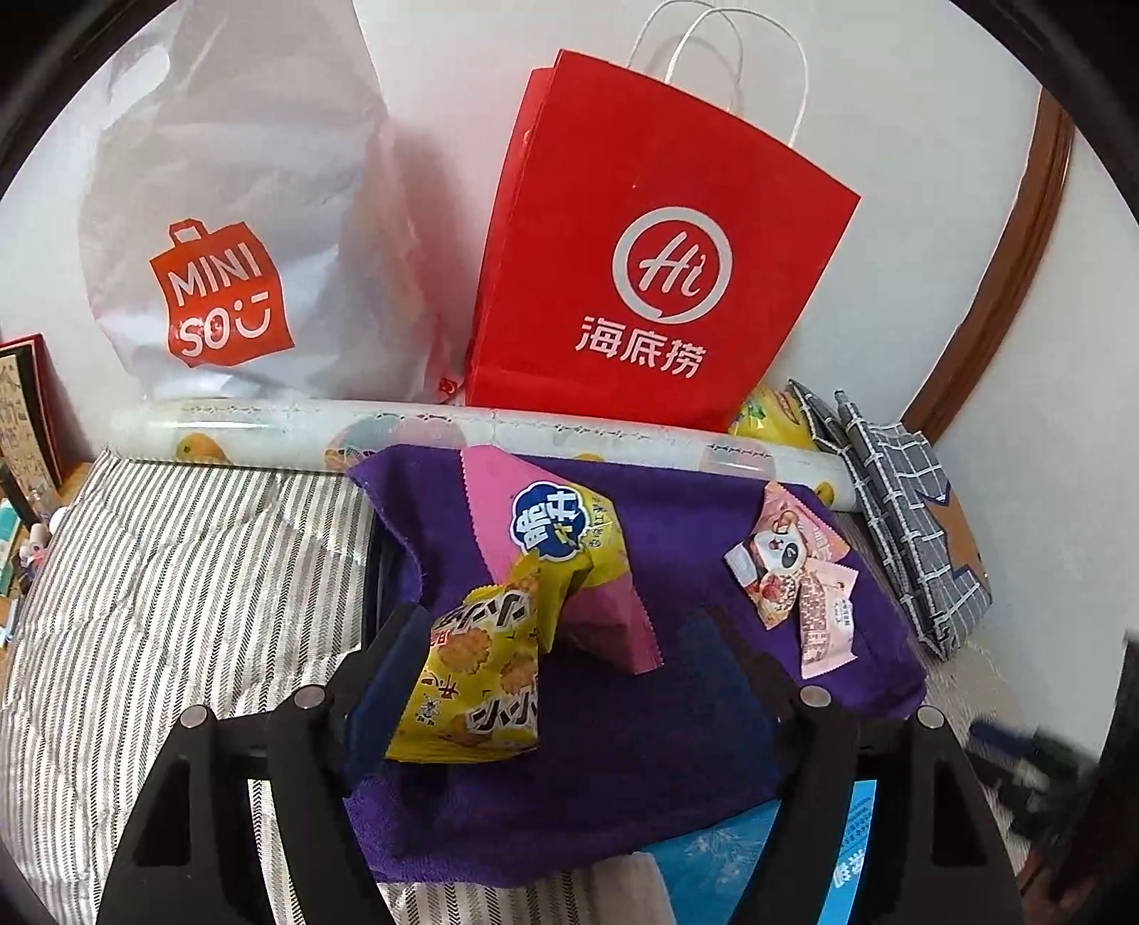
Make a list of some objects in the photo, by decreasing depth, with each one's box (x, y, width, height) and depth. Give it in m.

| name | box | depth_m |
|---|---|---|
| yellow snack bag | [729, 383, 88, 67] | 0.394 |
| red paper bag | [467, 51, 392, 380] | 0.244 |
| small pink snack packet | [799, 559, 60, 121] | 0.236 |
| white plastic roll | [110, 399, 746, 112] | 0.218 |
| pink snack bag | [460, 445, 203, 229] | 0.191 |
| purple towel | [347, 445, 577, 441] | 0.168 |
| yellow snack bag | [387, 554, 185, 209] | 0.134 |

